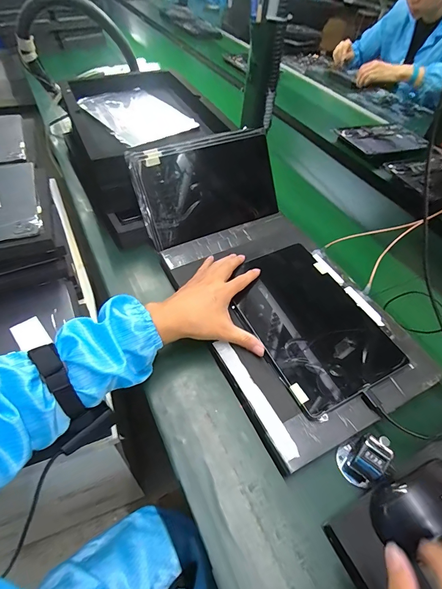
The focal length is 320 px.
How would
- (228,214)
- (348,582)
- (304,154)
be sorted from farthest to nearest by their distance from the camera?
(304,154) → (228,214) → (348,582)

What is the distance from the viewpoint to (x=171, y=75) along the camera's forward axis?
791mm

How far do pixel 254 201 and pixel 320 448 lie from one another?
440 mm

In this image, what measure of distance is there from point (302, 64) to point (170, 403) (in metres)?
1.513

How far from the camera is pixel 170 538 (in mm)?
471

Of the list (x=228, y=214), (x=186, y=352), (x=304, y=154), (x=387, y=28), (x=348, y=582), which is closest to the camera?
(x=348, y=582)

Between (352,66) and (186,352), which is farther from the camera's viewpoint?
(352,66)

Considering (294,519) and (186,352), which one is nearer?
(294,519)

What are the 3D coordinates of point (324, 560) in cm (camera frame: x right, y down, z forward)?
(10.5, 27.0, 32.4)

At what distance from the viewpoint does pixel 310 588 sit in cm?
31.0

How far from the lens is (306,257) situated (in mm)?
519

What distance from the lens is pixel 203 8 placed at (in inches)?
74.44

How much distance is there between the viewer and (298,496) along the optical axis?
0.357 meters

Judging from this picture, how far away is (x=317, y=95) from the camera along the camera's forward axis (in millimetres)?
1331

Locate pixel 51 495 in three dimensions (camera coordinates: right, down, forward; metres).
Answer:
(-0.321, 0.380, 0.605)

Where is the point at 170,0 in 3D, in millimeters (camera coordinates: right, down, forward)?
(-321, -1852, 2015)

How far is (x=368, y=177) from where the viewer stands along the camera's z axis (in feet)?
2.881

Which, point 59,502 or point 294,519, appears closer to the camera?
point 294,519

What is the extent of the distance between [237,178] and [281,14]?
0.252m

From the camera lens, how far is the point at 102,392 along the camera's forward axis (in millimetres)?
368

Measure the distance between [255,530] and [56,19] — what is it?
153.6 centimetres

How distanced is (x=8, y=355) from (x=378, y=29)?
5.721ft

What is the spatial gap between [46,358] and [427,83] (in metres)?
1.397
